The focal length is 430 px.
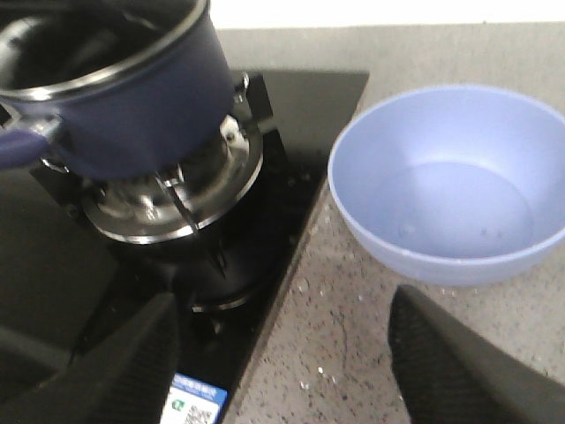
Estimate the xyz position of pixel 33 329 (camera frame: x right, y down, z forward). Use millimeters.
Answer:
(-189, 95, 328)

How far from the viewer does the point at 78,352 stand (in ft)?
1.005

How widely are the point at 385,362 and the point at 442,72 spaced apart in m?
0.295

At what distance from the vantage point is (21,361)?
31.2 cm

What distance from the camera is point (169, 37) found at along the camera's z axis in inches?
10.82

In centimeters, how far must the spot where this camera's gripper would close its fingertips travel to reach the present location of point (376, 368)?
16.6

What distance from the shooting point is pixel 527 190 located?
294 millimetres

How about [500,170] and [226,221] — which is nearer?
[500,170]

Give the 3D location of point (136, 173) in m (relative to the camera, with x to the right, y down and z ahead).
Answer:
(-0.109, -0.021, 0.315)

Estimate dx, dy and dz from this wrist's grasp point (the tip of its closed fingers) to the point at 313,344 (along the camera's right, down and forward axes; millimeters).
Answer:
(17, 59, 160)

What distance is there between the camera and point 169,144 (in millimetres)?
306

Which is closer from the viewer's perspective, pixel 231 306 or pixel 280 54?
pixel 231 306

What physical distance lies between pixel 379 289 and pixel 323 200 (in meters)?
0.093

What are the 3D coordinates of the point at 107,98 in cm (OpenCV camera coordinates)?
(-11.1, -6.5, 27.0)

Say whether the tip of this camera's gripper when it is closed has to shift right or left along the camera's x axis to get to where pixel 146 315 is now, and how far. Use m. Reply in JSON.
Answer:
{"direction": "left", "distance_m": 0.032}

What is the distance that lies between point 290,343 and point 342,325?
0.035m

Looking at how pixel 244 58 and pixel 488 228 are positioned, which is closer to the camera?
pixel 488 228

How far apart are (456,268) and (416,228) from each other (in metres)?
0.094

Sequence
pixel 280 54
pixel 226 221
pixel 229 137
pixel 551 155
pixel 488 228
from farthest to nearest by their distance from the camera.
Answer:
pixel 280 54 → pixel 229 137 → pixel 226 221 → pixel 488 228 → pixel 551 155

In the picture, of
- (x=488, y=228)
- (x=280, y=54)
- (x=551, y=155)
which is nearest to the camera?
(x=551, y=155)

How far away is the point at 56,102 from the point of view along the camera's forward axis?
268mm

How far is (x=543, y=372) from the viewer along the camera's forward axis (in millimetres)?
239

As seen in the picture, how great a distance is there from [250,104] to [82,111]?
156 mm

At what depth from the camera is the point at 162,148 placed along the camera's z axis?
0.306 m

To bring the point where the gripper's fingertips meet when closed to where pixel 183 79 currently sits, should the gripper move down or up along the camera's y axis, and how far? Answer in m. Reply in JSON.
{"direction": "up", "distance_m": 0.113}

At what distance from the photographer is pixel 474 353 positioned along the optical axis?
8.0cm
